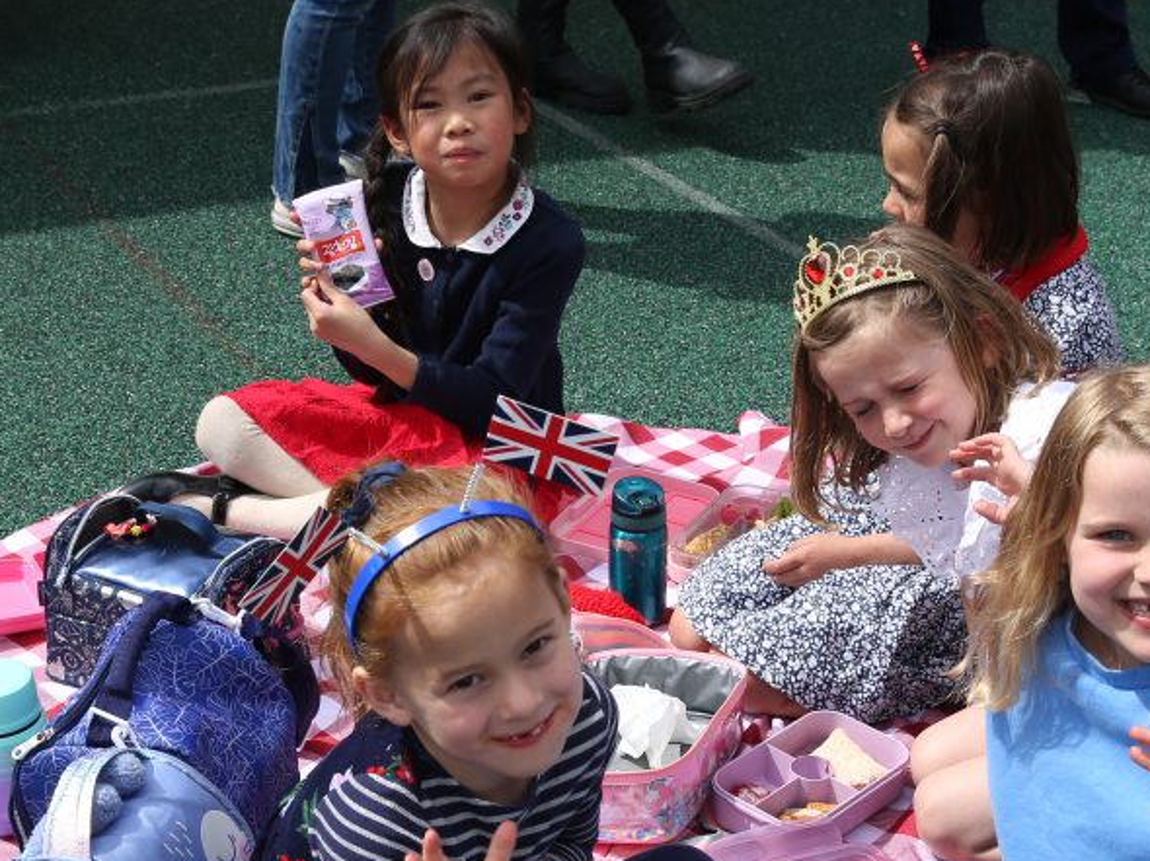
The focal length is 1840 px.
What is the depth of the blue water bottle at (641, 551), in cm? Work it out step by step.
Edge pixels: (647, 477), (647, 624)
Physical size ≈ 24.7 cm
Size in pixels = 624 - 477 = 147 px
Distance from the camera = focal length · physical size / size in pixels = 1840 · 24.7 / 147 = 309.2 cm
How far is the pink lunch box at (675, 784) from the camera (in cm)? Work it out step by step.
Edge pixels: (656, 648), (656, 845)
Physical size ≈ 28.7 cm
Size in pixels = 845 - 648 = 197 px
Distance from the camera = focal length · physical size / size in pixels = 1840 · 28.7 / 197 = 268.1 cm
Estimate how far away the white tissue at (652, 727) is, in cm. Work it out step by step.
Edge pixels: (618, 723), (704, 723)
Physical size ≈ 12.3 cm
Size in pixels = 704 - 618 = 86 px
Distance from the camera = focal length · physical size / size in pixels = 1840 · 12.3 / 86 = 263.2 cm
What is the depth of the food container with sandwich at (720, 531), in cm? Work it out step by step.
Edge pixels: (672, 575), (783, 496)
Physical size ≈ 24.7 cm
Size in pixels = √((783 - 672)² + (575 - 496)²) = 136 px
Distance from the camera = focal length · physical size / size in pixels = 1840 · 24.7 / 136 = 334.2 cm
